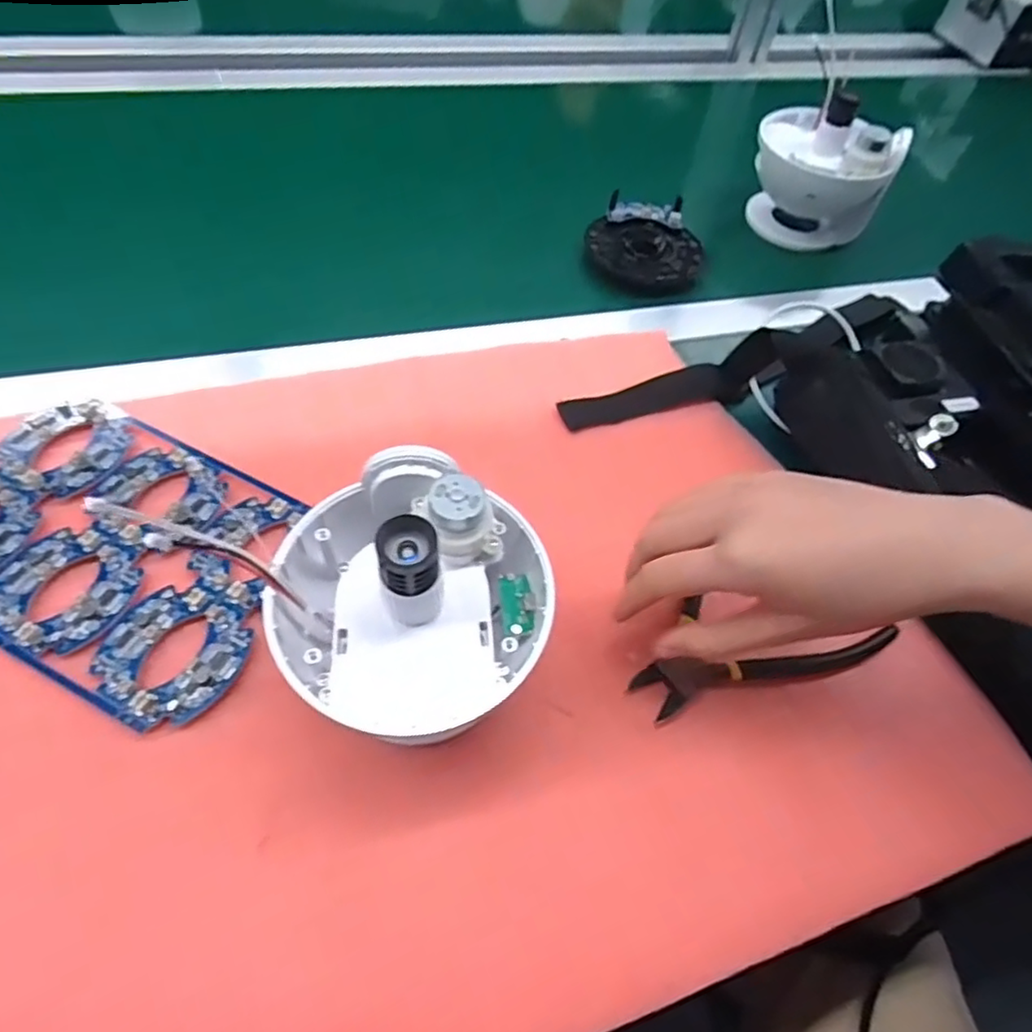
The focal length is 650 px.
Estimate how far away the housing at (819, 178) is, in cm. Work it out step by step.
Opposite edges: (857, 96), (771, 243)
True size ≈ 15.5 cm
Size in pixels = √((857 - 771)² + (243 - 96)²) = 170 px
Depth = focal length × true size / size in pixels = 650 × 15.5 / 170 = 59.3 cm
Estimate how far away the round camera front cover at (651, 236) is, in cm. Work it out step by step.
Opposite edges: (583, 249), (704, 249)
True size ≈ 10.3 cm
Size in pixels = 704 - 583 = 121 px
Depth = focal length × true size / size in pixels = 650 × 10.3 / 121 = 55.3 cm
